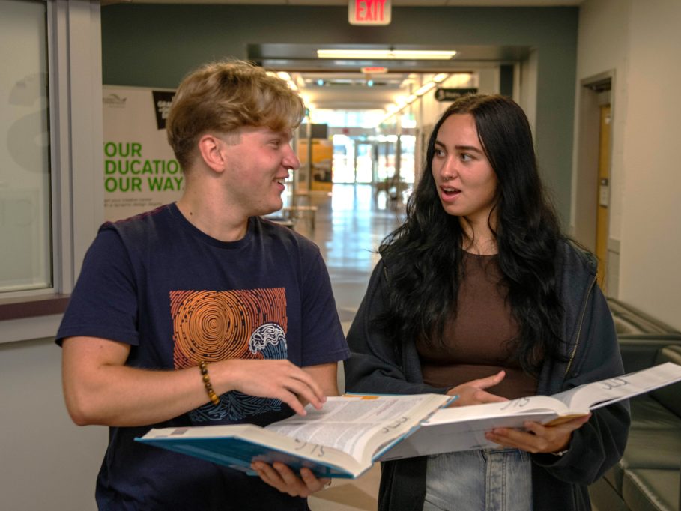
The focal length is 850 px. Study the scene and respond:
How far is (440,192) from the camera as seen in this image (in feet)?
6.64

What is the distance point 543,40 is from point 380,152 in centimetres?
2948

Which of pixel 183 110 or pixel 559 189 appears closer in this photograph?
pixel 183 110

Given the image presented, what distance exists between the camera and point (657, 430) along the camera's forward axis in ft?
13.7

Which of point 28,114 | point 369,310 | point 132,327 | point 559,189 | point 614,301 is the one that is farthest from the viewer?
point 559,189

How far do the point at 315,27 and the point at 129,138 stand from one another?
8.48 ft

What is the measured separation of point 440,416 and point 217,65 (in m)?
0.77

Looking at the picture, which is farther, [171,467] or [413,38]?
[413,38]

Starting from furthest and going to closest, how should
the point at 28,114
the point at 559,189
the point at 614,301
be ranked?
the point at 559,189
the point at 614,301
the point at 28,114

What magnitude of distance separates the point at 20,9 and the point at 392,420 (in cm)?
262

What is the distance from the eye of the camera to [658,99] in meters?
5.85

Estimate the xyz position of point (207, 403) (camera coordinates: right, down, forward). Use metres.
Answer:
(-0.24, 0.26, 1.51)

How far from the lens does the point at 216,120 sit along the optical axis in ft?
5.12

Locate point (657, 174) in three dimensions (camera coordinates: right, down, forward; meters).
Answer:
(2.14, -0.54, 5.77)

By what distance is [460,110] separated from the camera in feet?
6.66

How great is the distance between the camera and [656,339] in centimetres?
492

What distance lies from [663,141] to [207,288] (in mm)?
4859

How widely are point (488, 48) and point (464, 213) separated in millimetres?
7553

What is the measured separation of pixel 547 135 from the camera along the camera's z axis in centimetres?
883

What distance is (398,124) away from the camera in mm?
32895

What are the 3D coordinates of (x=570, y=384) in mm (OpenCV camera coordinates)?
(502, 282, 1862)

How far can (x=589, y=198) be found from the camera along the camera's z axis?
8559mm

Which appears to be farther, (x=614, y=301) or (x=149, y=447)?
(x=614, y=301)
